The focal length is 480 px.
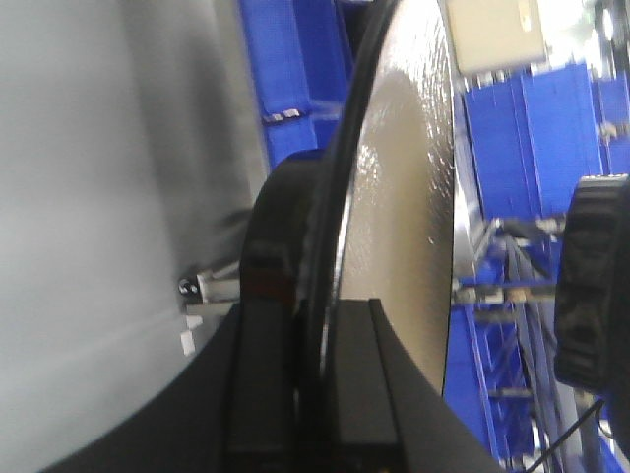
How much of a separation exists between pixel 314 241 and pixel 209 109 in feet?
5.69

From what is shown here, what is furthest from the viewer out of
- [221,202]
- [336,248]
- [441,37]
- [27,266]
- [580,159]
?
[221,202]

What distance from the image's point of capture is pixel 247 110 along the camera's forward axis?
1268 millimetres

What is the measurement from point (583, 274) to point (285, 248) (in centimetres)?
14.8

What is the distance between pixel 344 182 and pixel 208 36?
1881 millimetres

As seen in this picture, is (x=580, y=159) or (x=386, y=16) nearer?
(x=386, y=16)

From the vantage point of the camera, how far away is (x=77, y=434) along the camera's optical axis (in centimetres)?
112.7

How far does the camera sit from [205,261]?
63.64 inches

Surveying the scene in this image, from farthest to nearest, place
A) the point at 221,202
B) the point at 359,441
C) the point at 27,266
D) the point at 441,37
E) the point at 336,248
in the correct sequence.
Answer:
the point at 221,202 → the point at 27,266 → the point at 441,37 → the point at 336,248 → the point at 359,441

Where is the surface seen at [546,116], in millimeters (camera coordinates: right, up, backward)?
(666, 270, -1353)

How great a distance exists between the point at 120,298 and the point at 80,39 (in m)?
0.70

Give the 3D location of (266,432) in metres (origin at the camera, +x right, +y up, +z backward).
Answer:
(-0.006, -0.034, -0.076)

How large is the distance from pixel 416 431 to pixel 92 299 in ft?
4.18

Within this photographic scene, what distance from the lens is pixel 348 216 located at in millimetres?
109

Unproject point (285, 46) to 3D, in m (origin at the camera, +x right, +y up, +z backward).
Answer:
(-0.048, 0.434, -1.263)

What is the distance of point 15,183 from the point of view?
1.09 meters

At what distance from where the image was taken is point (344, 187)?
10.9 centimetres

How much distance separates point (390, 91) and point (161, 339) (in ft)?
4.45

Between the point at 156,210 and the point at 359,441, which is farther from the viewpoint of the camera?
the point at 156,210

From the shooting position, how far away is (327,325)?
0.10m

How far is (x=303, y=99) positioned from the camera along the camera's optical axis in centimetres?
126.3

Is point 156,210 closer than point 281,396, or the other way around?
point 281,396

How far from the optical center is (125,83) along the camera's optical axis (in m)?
1.43
